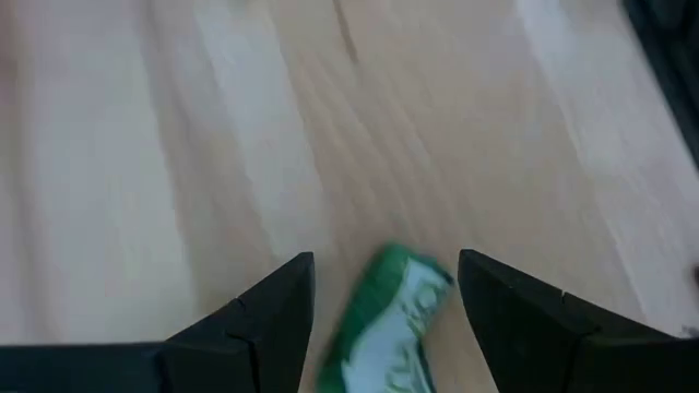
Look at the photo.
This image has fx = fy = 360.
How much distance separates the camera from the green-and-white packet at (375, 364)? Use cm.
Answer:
About 10.1 centimetres from the camera.
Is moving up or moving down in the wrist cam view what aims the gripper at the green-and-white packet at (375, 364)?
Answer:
Move the hand down.
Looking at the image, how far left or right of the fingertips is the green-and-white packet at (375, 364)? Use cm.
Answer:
Roughly 0.4 centimetres to the left for the green-and-white packet at (375, 364).
